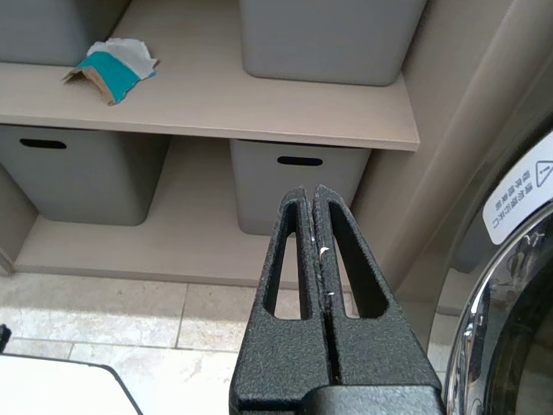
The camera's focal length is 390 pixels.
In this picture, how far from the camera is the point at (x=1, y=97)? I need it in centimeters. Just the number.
55
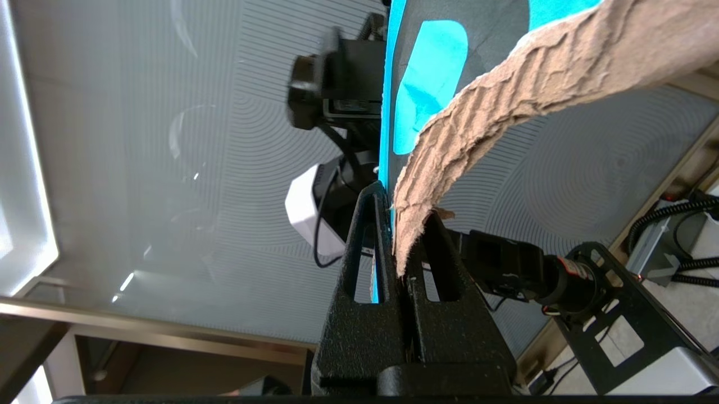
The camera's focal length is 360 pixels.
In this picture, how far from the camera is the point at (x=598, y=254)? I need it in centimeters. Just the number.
56
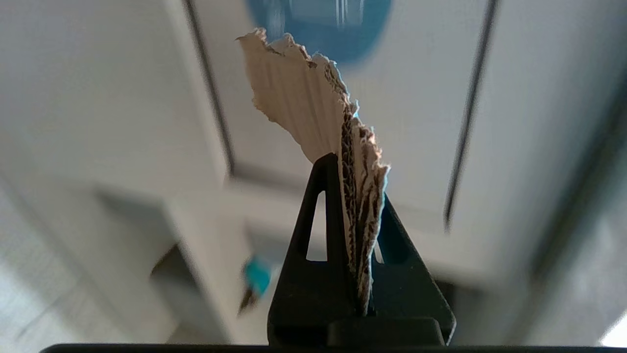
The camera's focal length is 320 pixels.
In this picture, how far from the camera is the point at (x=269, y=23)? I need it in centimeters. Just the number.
17
